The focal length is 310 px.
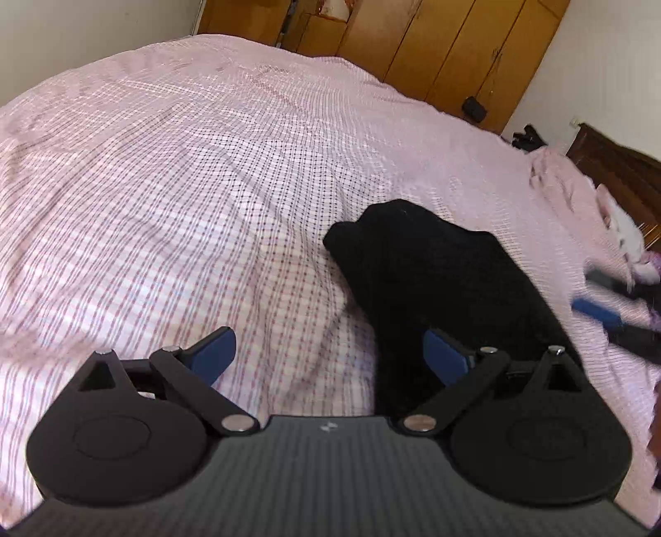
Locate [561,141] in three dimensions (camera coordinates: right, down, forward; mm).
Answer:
(1819, -916, 1738)

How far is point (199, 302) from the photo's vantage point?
0.182 meters

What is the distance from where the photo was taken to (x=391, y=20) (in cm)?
191.4

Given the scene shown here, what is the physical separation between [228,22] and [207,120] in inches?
124.61

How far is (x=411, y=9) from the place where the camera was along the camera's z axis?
1.826 meters

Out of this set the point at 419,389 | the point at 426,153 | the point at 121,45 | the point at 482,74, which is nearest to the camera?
the point at 419,389

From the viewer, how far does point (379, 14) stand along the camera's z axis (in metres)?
1.891

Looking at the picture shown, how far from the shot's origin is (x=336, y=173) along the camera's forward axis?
35.8cm

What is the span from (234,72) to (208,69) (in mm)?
59

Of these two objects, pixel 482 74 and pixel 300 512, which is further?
pixel 482 74

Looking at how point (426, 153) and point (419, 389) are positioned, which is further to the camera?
point (426, 153)

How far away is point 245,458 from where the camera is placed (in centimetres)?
5.0

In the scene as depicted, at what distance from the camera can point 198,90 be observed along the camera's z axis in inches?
16.91

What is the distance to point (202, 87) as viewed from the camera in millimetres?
447

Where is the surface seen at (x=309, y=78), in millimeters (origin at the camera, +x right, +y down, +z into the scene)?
(-47, -488, 730)

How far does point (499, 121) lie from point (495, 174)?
7.806 feet

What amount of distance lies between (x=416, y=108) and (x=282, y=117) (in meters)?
0.662

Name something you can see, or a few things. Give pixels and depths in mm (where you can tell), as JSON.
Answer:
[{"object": "dark headboard", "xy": [620, 165]}, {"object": "small black garment", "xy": [434, 281]}, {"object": "pink checked bedsheet", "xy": [165, 186], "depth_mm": 244}]
